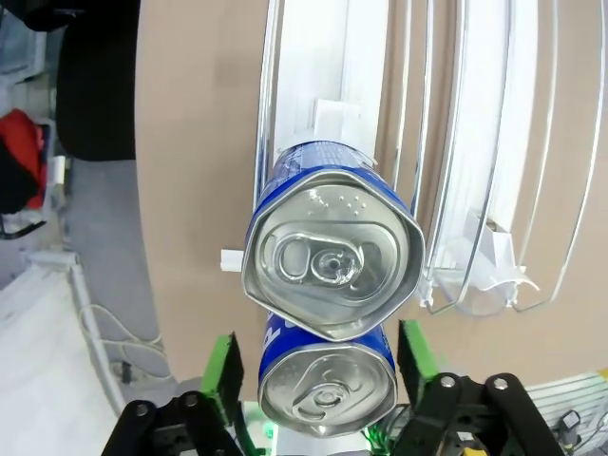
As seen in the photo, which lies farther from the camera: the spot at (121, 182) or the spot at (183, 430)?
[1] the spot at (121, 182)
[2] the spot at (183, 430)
1
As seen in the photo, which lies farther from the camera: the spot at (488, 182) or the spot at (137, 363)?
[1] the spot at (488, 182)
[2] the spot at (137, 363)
2
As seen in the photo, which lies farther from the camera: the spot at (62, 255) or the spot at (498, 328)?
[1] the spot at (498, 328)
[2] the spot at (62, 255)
2
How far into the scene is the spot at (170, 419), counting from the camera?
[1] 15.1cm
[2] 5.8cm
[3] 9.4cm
3
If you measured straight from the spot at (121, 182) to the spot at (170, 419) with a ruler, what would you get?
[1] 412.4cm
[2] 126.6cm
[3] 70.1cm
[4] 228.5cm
2
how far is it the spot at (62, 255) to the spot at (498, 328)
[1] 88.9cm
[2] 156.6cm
2
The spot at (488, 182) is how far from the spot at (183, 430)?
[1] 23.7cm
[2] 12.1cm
1
